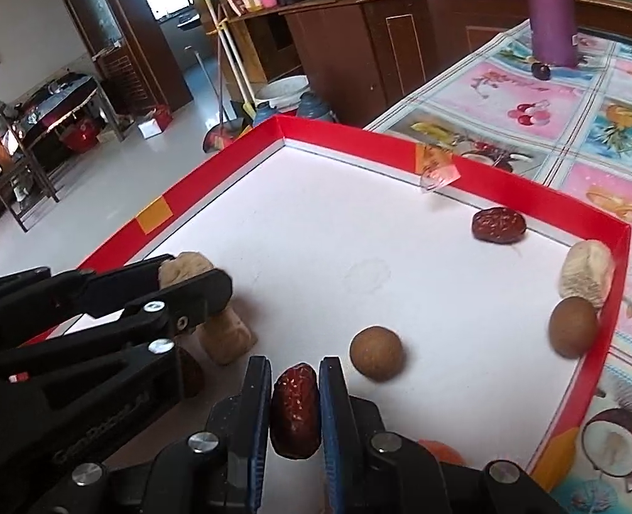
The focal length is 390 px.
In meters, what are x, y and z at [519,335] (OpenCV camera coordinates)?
(0.090, 0.034, 0.151)

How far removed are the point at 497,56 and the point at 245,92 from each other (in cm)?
181.7

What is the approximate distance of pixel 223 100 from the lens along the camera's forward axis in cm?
222.6

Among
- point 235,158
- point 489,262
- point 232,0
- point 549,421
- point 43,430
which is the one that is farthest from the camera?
point 232,0

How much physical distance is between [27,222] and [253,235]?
10.811 feet

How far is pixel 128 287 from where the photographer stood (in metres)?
0.158

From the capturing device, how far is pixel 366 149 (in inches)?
9.82

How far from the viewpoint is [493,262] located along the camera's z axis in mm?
181

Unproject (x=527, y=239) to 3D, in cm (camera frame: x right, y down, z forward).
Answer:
(11.3, -1.0, 18.5)

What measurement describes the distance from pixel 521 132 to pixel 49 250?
2.551m

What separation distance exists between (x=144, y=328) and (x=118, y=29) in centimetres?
380.9

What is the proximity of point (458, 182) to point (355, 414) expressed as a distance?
162mm

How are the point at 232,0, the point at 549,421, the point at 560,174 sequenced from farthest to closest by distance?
the point at 232,0, the point at 560,174, the point at 549,421

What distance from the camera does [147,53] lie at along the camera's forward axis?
9.473ft

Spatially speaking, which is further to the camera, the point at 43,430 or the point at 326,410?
the point at 326,410

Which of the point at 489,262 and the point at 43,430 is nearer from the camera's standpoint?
the point at 43,430

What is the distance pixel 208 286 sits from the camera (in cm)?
15.2

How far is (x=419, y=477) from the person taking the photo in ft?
0.215

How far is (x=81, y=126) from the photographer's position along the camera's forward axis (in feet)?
10.607

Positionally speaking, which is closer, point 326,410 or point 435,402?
point 326,410

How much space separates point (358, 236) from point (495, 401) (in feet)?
0.381

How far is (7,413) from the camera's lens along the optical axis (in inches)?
2.43

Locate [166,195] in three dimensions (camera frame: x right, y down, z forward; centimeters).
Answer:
(-10.1, -4.3, 24.8)
